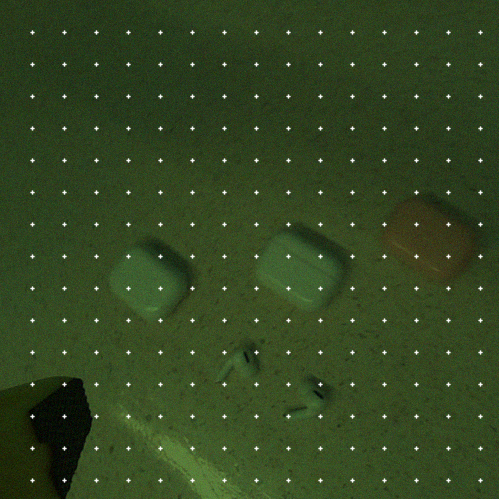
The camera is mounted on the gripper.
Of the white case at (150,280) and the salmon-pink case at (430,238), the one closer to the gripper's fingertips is the salmon-pink case.
